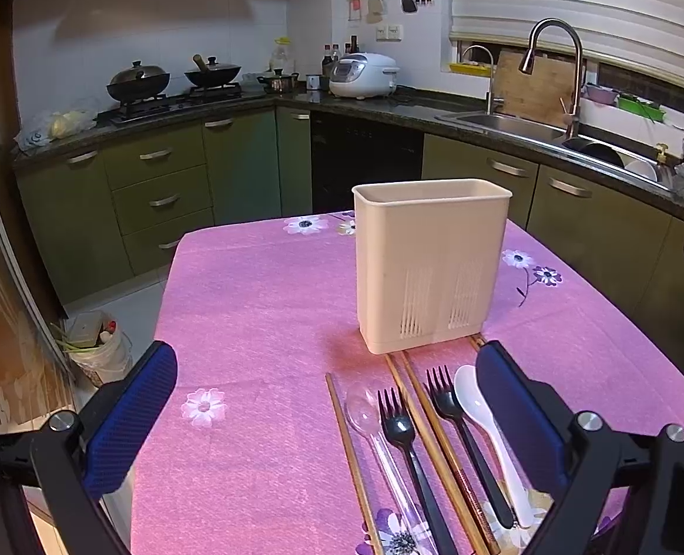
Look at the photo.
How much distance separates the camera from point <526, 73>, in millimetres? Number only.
964

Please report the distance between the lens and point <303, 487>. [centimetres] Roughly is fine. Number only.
24

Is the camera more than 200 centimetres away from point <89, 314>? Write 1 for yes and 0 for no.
0

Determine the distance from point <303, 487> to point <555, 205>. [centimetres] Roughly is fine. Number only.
94

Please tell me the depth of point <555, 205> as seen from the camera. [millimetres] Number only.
859

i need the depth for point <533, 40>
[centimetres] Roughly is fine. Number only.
90

